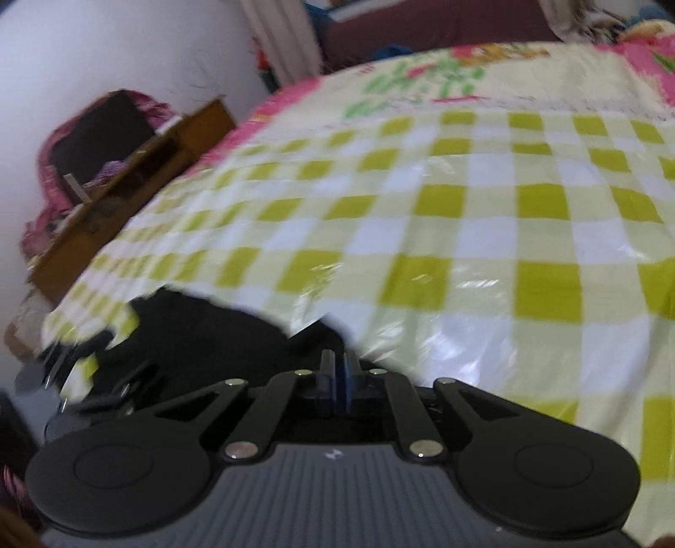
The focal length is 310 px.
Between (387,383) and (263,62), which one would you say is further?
(263,62)

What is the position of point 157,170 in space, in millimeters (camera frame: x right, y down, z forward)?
(-879, -573, 1315)

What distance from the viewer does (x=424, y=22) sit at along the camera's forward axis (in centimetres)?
135.1

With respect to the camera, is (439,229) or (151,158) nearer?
(439,229)

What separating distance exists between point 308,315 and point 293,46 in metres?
2.344

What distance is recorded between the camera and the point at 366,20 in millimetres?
1517

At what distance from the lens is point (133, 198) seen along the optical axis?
3.857 ft

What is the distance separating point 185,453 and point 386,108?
639 mm

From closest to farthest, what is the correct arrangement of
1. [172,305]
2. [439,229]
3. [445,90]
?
[439,229] < [172,305] < [445,90]

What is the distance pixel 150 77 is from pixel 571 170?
2.189 meters

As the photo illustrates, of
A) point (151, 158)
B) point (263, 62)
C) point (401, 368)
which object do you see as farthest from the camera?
point (263, 62)

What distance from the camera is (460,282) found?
229mm

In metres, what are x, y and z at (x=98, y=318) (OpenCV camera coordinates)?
(-0.483, 0.067, 0.510)

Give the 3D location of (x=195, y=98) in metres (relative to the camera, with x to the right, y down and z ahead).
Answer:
(-0.947, -1.279, 1.714)

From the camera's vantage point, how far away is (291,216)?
15.48 inches

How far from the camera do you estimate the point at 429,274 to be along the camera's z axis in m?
0.246

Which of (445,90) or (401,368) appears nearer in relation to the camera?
(401,368)

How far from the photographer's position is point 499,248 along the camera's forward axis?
0.234 metres

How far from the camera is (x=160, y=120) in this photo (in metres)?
1.469

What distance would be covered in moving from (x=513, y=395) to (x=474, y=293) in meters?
0.085

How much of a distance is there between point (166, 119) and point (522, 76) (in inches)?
71.89

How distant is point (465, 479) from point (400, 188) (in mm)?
338

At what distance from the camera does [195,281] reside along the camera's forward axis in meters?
0.392
